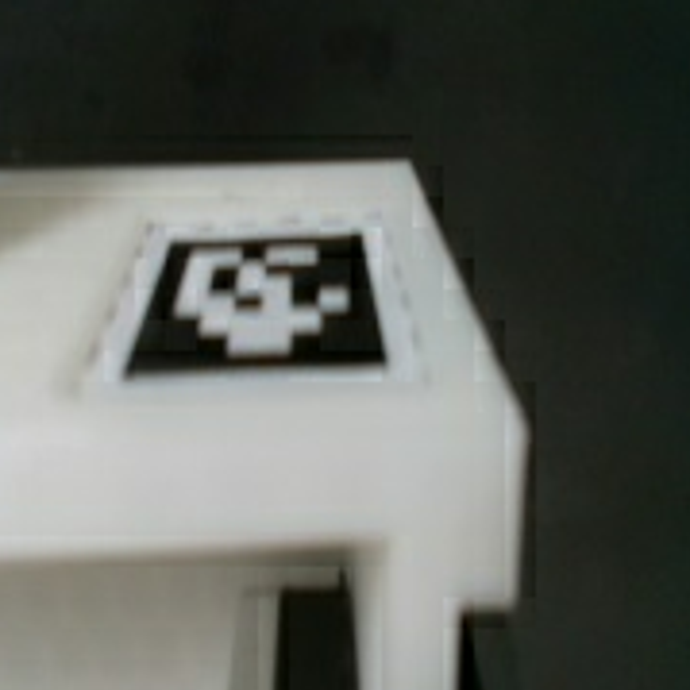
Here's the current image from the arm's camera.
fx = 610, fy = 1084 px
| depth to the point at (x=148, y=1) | 119mm |
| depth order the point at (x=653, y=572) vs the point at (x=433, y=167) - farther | The point at (x=653, y=572) |
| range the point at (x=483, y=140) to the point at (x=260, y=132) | 48mm |
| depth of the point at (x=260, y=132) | 126mm |
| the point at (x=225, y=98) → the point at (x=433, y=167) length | 45mm |
